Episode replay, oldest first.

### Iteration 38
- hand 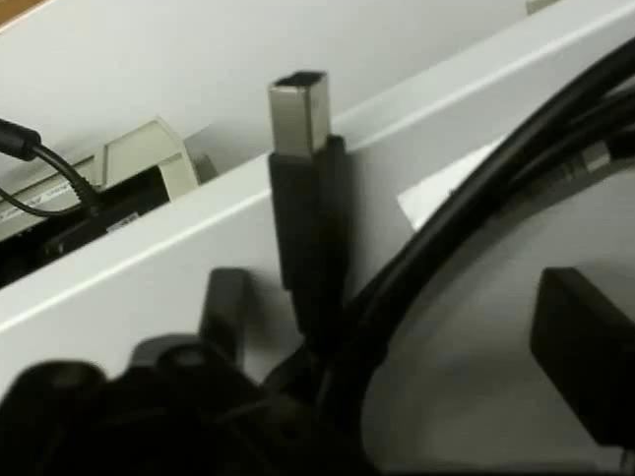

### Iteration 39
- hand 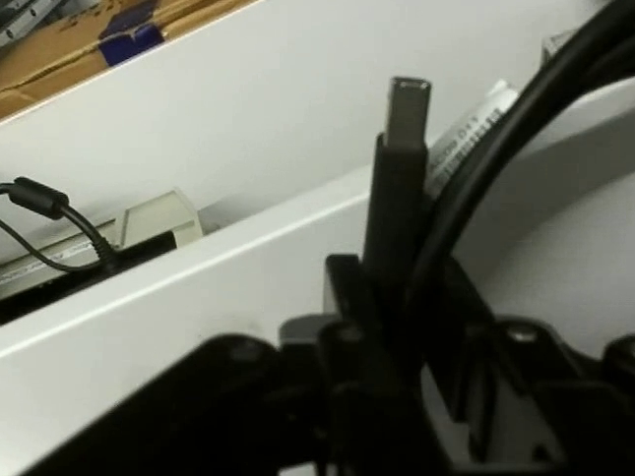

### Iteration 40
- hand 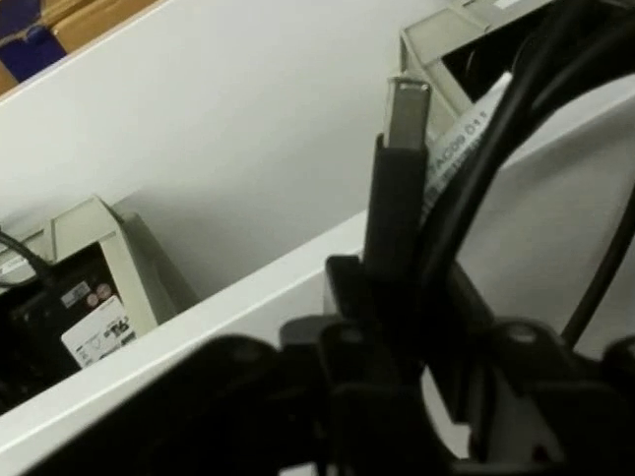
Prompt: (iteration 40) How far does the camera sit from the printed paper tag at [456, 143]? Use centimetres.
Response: It's about 16.1 centimetres away.


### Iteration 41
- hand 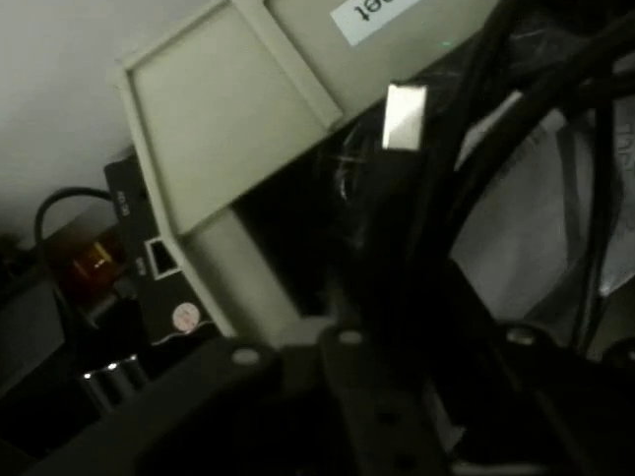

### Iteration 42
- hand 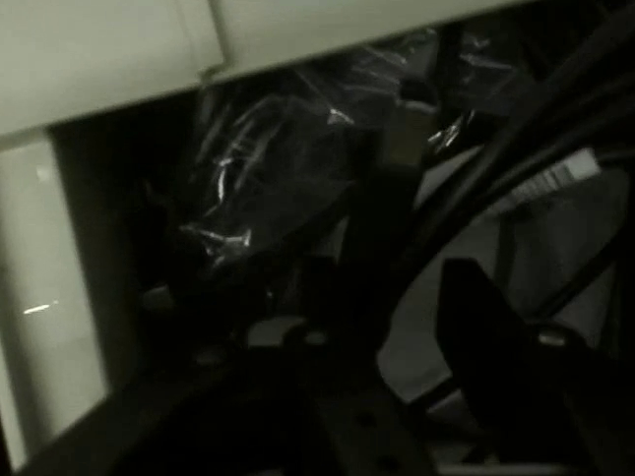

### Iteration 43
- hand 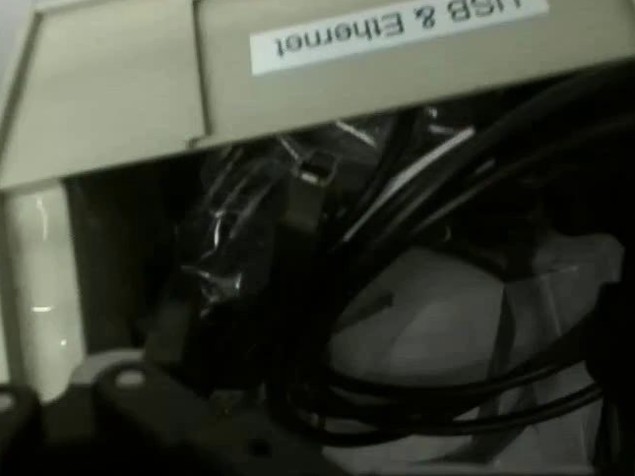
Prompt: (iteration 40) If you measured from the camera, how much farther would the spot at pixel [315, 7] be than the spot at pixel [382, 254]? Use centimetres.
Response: Estimated 37.1 centimetres.

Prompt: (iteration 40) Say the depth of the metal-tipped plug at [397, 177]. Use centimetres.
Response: Depth: 15.5 centimetres.

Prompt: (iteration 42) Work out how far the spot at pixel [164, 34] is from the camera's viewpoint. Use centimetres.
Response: Looks like 14.0 centimetres.

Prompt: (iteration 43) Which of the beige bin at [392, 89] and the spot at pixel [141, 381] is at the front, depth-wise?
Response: The spot at pixel [141, 381] is closer to the camera.

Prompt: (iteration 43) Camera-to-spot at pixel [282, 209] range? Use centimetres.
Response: Approximately 20.1 centimetres.

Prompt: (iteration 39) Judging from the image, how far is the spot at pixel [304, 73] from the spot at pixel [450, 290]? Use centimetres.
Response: I get 35.3 centimetres.

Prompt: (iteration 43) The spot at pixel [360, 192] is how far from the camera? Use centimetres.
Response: I'd estimate 18.9 centimetres.

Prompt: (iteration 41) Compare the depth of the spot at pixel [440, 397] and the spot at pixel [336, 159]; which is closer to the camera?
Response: The spot at pixel [440, 397] is in front.

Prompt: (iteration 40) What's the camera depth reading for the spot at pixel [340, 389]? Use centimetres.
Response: About 10.5 centimetres.

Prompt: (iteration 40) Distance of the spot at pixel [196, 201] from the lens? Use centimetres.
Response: Depth: 57.8 centimetres.

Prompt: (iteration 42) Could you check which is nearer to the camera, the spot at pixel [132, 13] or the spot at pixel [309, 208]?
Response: Should be the spot at pixel [132, 13].

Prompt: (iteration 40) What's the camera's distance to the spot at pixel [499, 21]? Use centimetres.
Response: I'd estimate 48.6 centimetres.

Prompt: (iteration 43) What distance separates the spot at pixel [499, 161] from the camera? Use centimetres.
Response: I'd estimate 18.3 centimetres.

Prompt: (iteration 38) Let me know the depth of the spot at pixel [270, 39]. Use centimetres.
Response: Close to 44.9 centimetres.

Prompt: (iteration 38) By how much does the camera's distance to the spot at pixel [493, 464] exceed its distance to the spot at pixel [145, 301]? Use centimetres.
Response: by 4.9 centimetres

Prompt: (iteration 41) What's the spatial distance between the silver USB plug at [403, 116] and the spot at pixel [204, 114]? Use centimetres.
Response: About 6.0 centimetres, straight-line.

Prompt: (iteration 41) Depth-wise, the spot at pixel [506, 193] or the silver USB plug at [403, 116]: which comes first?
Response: Should be the silver USB plug at [403, 116].

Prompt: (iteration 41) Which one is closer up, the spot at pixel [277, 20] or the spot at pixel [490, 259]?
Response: the spot at pixel [277, 20]

